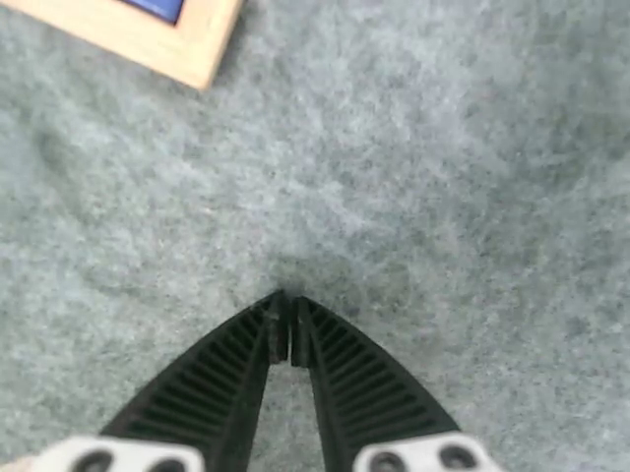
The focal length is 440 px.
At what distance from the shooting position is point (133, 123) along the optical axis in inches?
4.04

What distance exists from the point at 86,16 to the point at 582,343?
0.148 m

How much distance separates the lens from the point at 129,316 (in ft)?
0.383

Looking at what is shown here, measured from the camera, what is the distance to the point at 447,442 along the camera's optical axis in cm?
7.5

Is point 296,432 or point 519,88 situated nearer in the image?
point 519,88

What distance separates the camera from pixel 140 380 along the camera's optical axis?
123 mm

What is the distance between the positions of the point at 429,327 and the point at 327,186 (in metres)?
0.049

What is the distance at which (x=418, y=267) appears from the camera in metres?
0.118

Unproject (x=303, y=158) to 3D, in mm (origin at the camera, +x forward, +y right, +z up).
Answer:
(108, -5, 19)

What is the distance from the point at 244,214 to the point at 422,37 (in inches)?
2.33

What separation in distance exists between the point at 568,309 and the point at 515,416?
37mm

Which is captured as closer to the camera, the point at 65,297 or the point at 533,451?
the point at 65,297

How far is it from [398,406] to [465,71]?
0.077 meters

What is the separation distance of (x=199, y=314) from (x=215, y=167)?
3.9cm

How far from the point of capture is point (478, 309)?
0.123 m

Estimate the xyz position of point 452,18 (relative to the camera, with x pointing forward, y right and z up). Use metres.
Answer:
(0.102, 0.029, 0.050)

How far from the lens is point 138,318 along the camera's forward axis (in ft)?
0.384

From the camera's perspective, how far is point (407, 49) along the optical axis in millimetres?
103

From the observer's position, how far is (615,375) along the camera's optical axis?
0.133 m

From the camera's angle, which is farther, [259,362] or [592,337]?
[592,337]

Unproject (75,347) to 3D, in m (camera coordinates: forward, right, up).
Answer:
(0.118, -0.066, -0.029)
